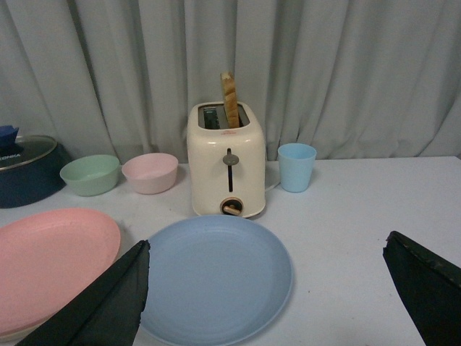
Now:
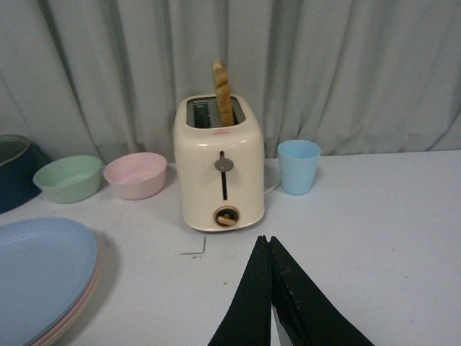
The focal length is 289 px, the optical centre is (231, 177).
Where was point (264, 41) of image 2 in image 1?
[267, 56]
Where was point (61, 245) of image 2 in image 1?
[85, 230]
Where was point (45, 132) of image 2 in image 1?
[69, 133]
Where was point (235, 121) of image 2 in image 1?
[240, 125]
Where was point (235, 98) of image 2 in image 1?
[241, 105]
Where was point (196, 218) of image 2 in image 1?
[205, 208]
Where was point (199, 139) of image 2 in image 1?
[209, 138]
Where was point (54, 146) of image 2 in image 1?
[77, 146]
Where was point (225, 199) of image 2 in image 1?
[231, 191]
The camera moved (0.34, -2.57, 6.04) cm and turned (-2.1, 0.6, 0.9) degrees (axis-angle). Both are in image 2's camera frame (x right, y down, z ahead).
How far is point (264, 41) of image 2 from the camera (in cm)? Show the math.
Same point in image 1: (267, 56)
Lens distortion: small
With the camera's turn undone = (267, 56) rotated by (2.1, -0.6, -0.9) degrees = (262, 43)
Disparity in x = 262 - 264 = -2 px, too small to triangulate
Depth ≈ 47.4 cm
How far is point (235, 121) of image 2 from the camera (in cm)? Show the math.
Same point in image 1: (240, 125)
Lens distortion: small
With the camera's turn undone = (240, 125) rotated by (2.1, -0.6, -0.9) degrees = (236, 114)
Disparity in y = 114 - 121 = -7 px, too small to triangulate
Depth ≈ 45.6 cm
